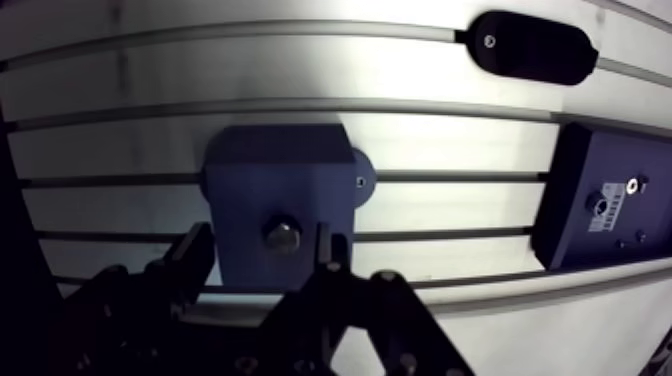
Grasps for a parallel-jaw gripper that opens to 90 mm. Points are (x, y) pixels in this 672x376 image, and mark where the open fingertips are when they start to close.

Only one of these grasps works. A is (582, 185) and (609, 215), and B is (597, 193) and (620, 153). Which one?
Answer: A

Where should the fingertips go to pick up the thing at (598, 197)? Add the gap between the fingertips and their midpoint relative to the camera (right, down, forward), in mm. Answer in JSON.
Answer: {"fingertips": [[583, 221], [607, 182]], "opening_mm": 42, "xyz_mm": [232, 3, 279]}

